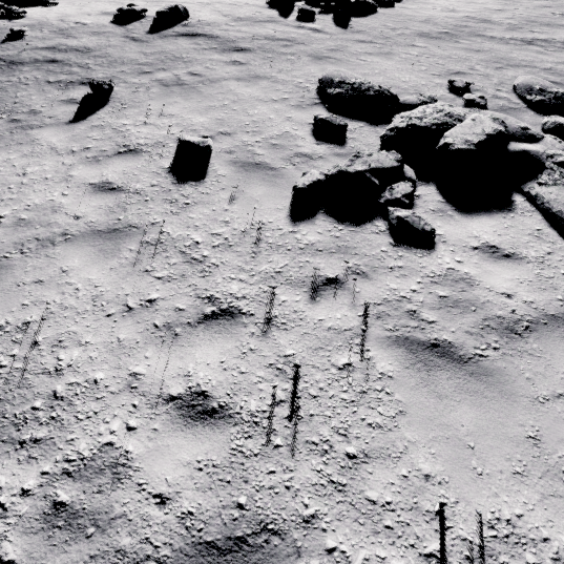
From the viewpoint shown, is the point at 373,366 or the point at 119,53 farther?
the point at 119,53

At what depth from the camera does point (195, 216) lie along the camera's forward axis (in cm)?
502

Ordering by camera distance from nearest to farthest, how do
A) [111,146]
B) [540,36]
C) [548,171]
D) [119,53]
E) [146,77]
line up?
[548,171], [111,146], [146,77], [119,53], [540,36]

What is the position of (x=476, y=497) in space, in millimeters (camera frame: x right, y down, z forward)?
(1608, 1782, 2727)

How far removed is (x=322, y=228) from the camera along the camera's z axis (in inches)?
190

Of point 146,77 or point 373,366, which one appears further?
point 146,77

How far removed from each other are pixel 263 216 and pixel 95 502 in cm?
377

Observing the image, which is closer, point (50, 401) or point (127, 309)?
point (50, 401)

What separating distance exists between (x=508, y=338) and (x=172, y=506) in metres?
3.69

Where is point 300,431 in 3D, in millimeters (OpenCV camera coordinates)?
(175, 1358, 3036)

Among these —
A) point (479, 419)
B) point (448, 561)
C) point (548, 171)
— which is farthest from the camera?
point (548, 171)

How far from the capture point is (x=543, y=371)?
341 centimetres

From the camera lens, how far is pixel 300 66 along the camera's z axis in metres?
9.00

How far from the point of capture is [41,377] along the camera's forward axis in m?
3.41

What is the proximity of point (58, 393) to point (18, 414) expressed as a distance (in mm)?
348

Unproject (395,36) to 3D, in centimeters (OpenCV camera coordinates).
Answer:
(367, -792, 1087)

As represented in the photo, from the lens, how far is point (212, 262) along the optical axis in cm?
443

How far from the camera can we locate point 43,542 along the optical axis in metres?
2.54

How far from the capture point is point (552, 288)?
13.6ft

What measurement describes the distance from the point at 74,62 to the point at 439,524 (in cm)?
1255

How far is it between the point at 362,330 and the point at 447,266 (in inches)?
64.8

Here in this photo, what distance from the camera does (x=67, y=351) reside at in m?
3.60

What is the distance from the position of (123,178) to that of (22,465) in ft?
14.2
